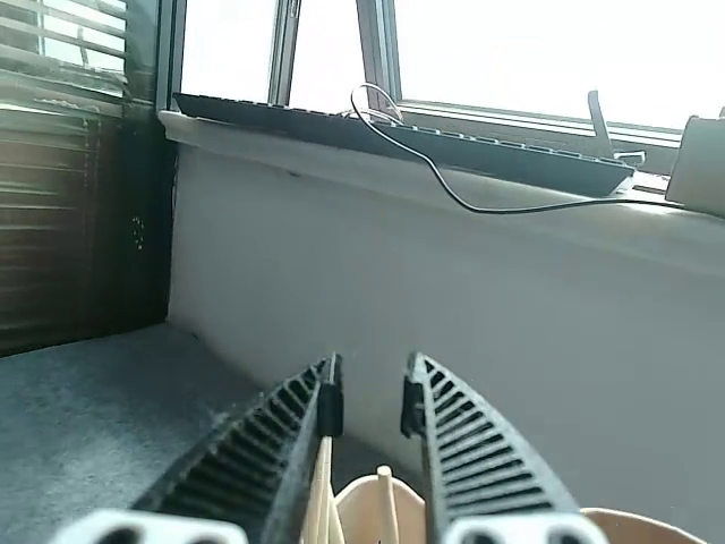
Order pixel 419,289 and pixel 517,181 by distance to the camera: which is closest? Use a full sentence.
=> Of pixel 419,289 and pixel 517,181, the one in front from the camera's view is pixel 517,181.
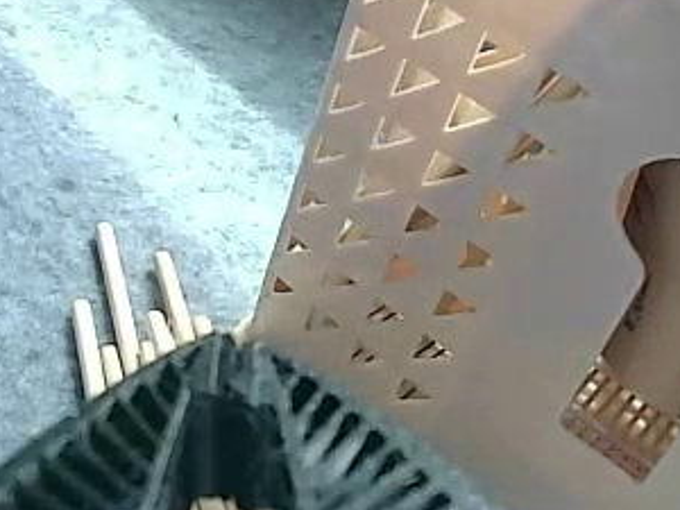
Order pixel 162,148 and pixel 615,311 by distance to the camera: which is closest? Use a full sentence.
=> Of pixel 162,148 and pixel 615,311, the one in front from the camera's view is pixel 615,311.
